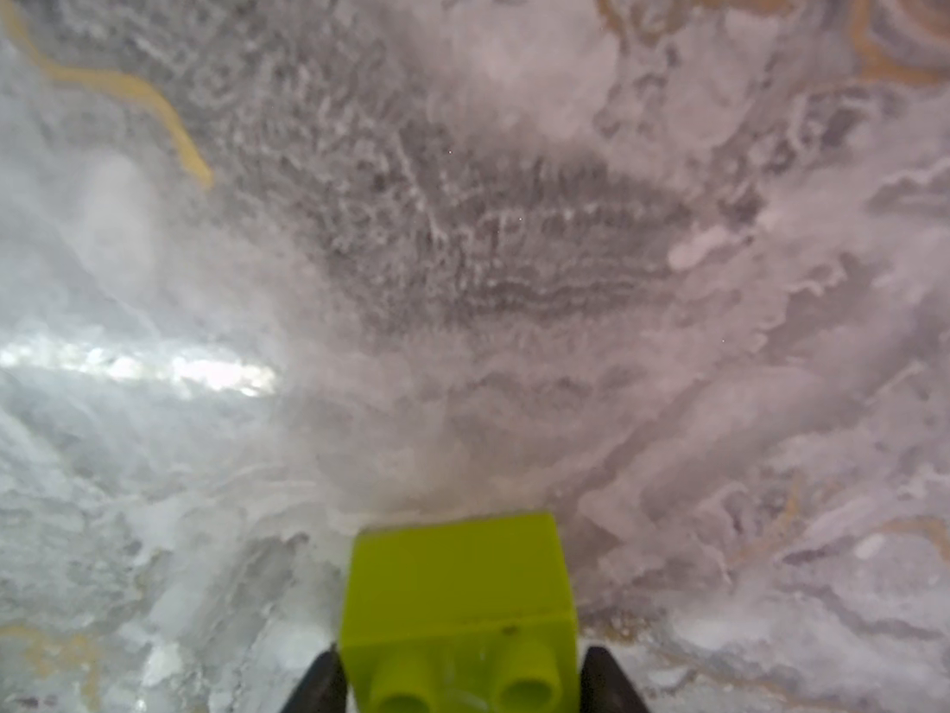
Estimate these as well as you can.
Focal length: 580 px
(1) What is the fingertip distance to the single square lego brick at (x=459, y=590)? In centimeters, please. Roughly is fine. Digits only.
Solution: 2
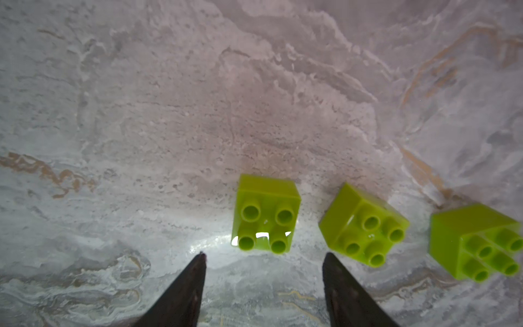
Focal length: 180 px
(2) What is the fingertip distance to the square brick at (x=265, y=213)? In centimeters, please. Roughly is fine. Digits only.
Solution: 3
